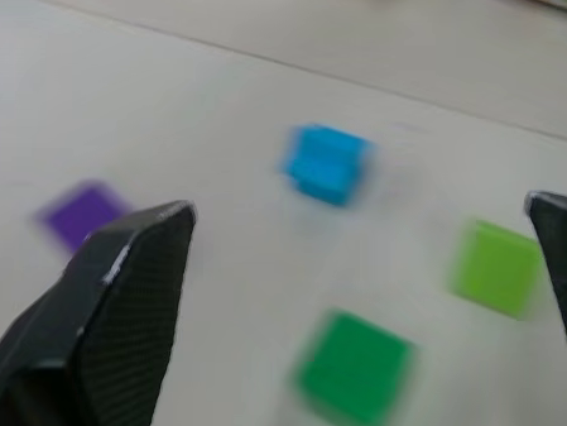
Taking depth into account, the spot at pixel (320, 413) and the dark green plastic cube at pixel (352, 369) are 20 mm apart.
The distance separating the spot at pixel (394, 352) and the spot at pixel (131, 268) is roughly 104 mm.
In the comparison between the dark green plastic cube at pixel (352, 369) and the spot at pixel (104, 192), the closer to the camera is the dark green plastic cube at pixel (352, 369).
